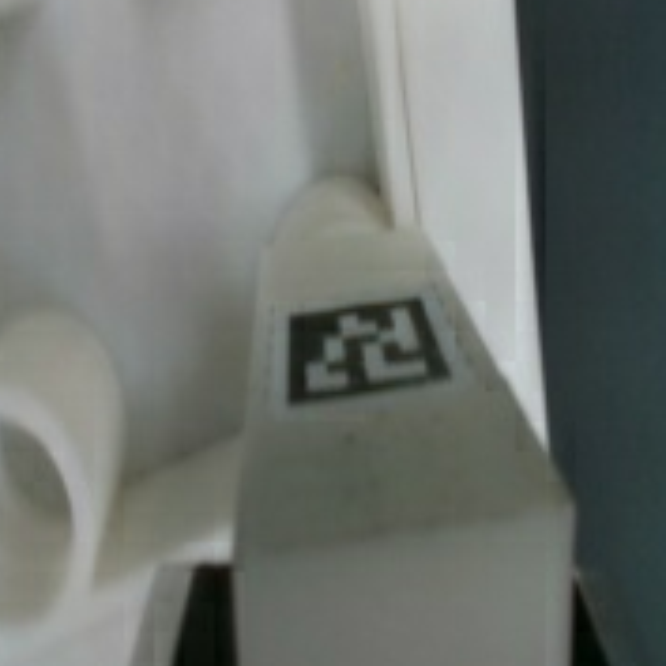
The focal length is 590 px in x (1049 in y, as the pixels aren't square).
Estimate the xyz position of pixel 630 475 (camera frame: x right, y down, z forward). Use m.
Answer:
(0.079, 0.021, 0.158)

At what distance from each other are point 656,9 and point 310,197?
0.083 meters

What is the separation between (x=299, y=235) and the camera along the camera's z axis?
126 mm

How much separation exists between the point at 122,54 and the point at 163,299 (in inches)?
1.24

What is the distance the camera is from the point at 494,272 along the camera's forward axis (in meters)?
0.116

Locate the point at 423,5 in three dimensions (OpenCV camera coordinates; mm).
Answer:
(16, -33, 105)

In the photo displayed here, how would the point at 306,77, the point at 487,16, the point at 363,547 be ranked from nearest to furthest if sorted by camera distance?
the point at 363,547 < the point at 487,16 < the point at 306,77

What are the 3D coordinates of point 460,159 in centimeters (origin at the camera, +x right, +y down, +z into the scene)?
(2.4, -1.8, 11.1)

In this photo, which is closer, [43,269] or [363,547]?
[363,547]

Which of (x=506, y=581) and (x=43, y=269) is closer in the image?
(x=506, y=581)

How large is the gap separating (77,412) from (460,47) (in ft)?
0.281

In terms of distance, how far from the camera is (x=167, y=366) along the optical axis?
0.462ft

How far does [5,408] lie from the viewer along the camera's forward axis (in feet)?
0.373

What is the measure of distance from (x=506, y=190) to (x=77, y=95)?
0.296 ft

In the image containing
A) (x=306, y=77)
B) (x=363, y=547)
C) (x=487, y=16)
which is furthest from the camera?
(x=306, y=77)

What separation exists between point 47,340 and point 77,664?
38 millimetres

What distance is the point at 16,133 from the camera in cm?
12.8

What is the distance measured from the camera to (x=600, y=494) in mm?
158

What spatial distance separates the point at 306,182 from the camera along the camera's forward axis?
5.31 inches

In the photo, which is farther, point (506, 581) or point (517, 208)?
point (517, 208)

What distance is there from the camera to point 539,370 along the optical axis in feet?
0.396

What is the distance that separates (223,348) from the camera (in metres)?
0.141

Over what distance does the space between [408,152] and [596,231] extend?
2.39 inches
